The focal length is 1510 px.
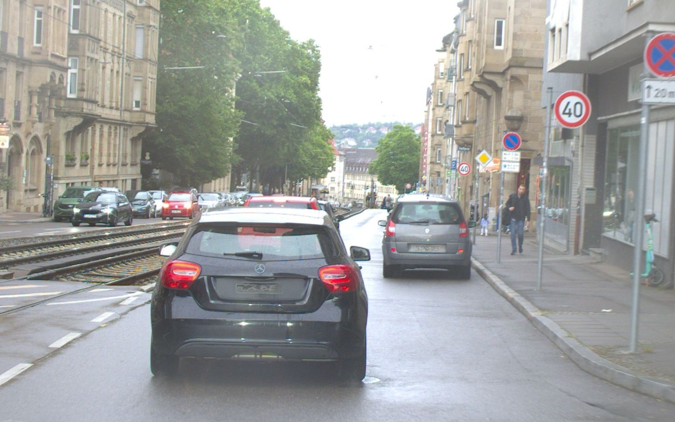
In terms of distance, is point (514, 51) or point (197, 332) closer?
point (197, 332)

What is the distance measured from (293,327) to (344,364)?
49cm

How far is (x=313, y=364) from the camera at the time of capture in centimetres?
1167

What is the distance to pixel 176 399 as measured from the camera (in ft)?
37.7

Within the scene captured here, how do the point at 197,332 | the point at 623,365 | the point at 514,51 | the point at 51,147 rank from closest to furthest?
the point at 197,332 → the point at 623,365 → the point at 514,51 → the point at 51,147

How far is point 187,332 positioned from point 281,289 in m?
0.79

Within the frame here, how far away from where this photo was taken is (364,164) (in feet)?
39.5

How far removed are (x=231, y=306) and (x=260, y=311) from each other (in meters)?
0.23

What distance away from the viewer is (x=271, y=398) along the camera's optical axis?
1157cm

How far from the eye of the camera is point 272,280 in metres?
11.6

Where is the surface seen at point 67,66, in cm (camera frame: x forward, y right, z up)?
(7425, -1321, 706)

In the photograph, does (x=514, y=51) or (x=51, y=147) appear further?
(x=51, y=147)

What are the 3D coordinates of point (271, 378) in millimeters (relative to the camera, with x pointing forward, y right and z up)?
(12093, -530, -1328)

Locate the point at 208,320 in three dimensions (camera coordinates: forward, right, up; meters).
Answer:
(11.59, -0.99, -0.83)

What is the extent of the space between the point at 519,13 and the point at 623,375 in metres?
58.5

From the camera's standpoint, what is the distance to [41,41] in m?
73.3

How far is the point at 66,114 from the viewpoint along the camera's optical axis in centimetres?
7834

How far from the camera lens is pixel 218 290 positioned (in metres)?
11.6

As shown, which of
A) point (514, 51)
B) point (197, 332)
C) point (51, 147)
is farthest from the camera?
point (51, 147)

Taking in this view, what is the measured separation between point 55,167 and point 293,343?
68331 mm

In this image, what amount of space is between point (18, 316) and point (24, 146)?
51819 mm

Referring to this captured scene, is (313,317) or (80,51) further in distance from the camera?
(80,51)

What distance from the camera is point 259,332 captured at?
1155 centimetres
